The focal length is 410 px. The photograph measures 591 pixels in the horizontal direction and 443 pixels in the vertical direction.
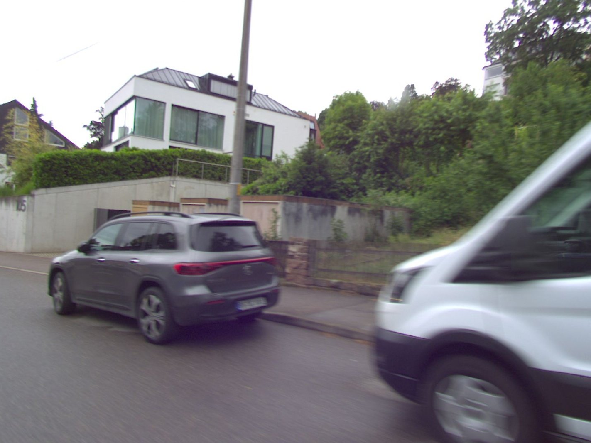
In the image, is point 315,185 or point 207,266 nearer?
point 207,266

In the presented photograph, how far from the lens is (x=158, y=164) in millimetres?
22687

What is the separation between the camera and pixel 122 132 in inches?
2061

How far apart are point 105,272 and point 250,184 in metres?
20.0

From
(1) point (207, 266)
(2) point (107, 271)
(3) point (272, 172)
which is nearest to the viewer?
(1) point (207, 266)

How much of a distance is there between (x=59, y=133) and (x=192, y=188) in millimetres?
27340

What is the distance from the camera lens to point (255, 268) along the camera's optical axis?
551 cm

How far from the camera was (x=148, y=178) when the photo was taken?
22486mm

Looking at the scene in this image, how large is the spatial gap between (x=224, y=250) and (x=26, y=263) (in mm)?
14475

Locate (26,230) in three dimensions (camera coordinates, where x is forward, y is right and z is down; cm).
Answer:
(1916, -1237, 42)

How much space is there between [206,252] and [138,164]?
61.4 ft

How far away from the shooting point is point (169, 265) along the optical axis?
5.14m

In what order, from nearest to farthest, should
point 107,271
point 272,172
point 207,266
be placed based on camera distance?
point 207,266
point 107,271
point 272,172

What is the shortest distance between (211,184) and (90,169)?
20.1ft

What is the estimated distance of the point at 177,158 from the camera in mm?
23115

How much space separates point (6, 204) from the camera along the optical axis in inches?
797

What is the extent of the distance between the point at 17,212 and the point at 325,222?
15313 mm

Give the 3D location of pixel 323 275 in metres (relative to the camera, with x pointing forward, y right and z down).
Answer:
(9.29, 0.63, 1.17)

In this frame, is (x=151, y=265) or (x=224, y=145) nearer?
(x=151, y=265)

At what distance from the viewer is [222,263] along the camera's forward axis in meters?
5.11

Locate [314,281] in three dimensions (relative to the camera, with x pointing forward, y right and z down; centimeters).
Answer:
(908, 42, 128)

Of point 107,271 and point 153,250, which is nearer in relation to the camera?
point 153,250

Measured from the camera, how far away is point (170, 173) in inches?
926
